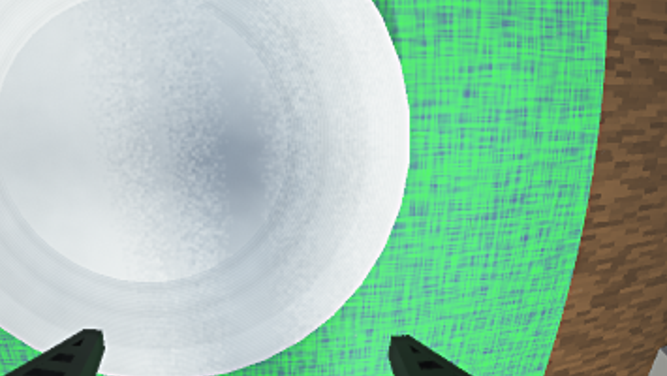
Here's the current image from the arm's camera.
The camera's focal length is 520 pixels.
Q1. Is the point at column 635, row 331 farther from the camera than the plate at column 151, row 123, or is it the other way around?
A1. point at column 635, row 331

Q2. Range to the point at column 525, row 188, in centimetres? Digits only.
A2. 26.7

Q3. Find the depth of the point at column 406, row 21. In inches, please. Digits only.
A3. 8.9

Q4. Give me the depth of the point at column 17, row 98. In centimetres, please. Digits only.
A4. 20.3

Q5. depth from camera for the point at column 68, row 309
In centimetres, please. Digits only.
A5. 23.7

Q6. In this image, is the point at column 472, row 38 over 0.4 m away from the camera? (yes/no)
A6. no

